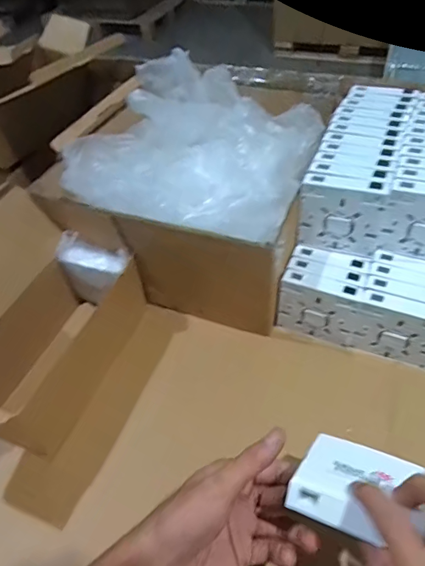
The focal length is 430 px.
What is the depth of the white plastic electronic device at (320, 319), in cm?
49.4
